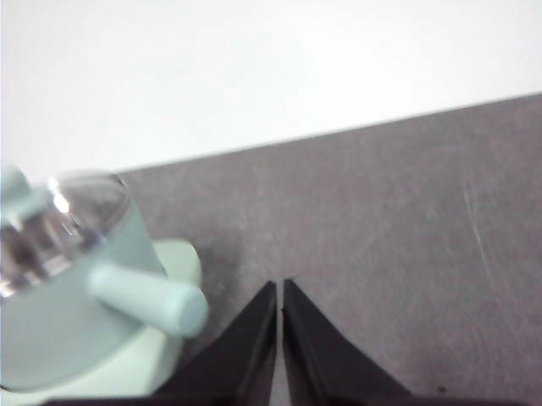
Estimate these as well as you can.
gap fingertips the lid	238 millimeters.
